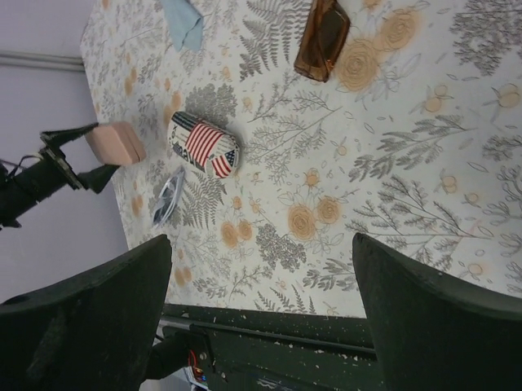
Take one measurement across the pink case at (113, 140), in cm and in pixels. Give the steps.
Actual size ≈ 6.8 cm
Edge pixels: (106, 125), (126, 164)
Size in pixels = √((126 - 106)² + (164 - 125)²) = 44 px
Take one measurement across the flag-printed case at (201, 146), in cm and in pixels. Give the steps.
Actual size ≈ 6.1 cm
Edge pixels: (192, 164), (213, 126)
Size in pixels = √((213 - 192)² + (164 - 126)²) = 43 px
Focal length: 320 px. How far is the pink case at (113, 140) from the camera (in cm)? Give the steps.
Depth = focal length × actual size / size in pixels = 320 × 6.8 / 44 = 49.5 cm
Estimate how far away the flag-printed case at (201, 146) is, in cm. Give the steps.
Depth = focal length × actual size / size in pixels = 320 × 6.1 / 43 = 45.4 cm
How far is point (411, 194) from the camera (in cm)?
26.7
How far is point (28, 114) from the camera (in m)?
0.814
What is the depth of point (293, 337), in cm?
41.2
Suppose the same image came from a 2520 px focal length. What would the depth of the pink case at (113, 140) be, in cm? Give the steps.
Depth = focal length × actual size / size in pixels = 2520 × 6.8 / 44 = 389.5 cm
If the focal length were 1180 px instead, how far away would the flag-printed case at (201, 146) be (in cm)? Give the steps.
Depth = focal length × actual size / size in pixels = 1180 × 6.1 / 43 = 167.4 cm
